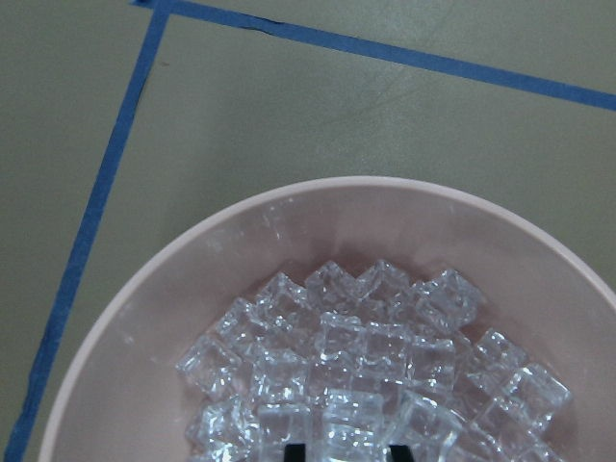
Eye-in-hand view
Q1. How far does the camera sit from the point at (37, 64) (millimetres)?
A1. Measured from the camera, the point at (37, 64) is 260 mm away.

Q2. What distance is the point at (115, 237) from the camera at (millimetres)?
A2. Looking through the camera, the point at (115, 237) is about 243 mm away.

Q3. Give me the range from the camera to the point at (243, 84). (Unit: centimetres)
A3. Relative to the camera, the point at (243, 84) sits at a depth of 25.9 cm.

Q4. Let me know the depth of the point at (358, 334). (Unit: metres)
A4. The point at (358, 334) is at a depth of 0.200 m.

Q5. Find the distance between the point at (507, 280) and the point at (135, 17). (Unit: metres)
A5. The Euclidean distance from the point at (507, 280) to the point at (135, 17) measures 0.251 m.

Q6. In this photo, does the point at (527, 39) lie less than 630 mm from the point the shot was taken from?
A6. Yes.

